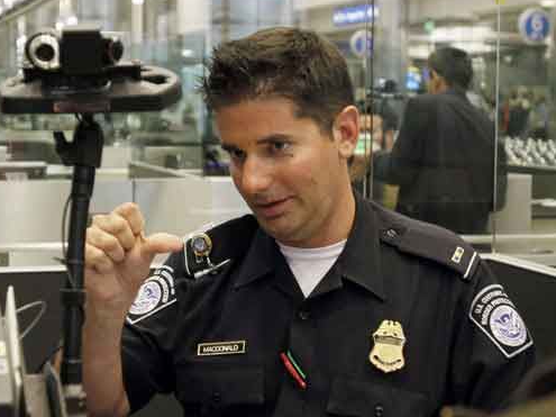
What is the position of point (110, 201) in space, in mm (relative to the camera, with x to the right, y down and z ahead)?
(-774, -31, 5492)

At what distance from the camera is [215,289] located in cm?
209

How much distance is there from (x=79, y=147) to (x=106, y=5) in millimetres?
6744

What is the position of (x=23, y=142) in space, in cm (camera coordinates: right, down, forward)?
(-119, -31, 555)

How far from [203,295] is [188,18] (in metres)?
4.54

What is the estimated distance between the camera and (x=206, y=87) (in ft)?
6.77

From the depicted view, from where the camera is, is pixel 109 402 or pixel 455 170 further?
pixel 455 170

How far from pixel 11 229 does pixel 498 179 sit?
7.25ft

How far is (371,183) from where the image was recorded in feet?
19.3

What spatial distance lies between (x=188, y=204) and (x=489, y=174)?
4.65 ft

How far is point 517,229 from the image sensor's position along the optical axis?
209 inches

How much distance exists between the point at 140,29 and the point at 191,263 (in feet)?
18.8

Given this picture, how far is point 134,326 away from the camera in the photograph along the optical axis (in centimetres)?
204

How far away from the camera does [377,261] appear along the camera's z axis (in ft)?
6.71

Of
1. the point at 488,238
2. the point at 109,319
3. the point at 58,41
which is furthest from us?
the point at 488,238

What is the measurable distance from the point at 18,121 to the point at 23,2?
254 inches

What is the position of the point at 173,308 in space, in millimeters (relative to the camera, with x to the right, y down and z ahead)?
(-183, 175, 2085)

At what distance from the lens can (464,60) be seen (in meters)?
5.87

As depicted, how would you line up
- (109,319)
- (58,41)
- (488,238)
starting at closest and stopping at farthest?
(58,41), (109,319), (488,238)

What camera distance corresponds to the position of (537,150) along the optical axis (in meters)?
5.19

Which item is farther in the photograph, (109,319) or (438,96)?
(438,96)

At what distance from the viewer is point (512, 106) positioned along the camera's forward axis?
17.7 ft
